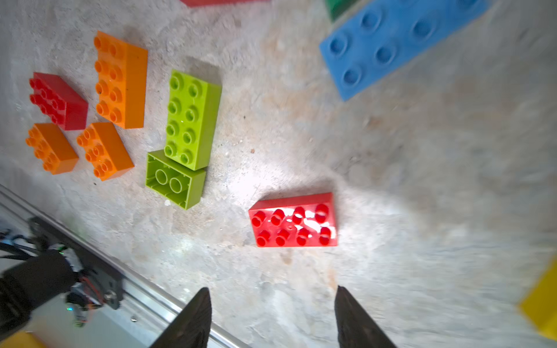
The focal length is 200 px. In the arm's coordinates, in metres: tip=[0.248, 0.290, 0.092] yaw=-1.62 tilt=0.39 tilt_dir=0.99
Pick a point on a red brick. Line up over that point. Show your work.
Red brick: pixel (294, 221)
Spot straight below the gripper: (298, 233)
Gap right in the picture ≈ -0.003 m
Gap up in the picture ≈ 0.008 m
Picture right, in the arm's axes = (cos(yaw), sin(yaw)) = (cos(-1.62), sin(-1.62)) = (-0.049, -0.999)
Picture up, in the arm's axes = (-sin(yaw), cos(yaw)) = (0.999, -0.049)
Move = gap right × picture right + gap up × picture up = -0.003 × (-0.049, -0.999) + 0.008 × (0.999, -0.049) = (0.008, 0.003) m
New position = tip + move = (0.248, 0.290) + (0.008, 0.003) = (0.256, 0.293) m
Length of the move = √(0.008² + 0.003²) = 0.009 m
Lined up before moving (within 0.02 m)? 0.009 < 0.02, so yes
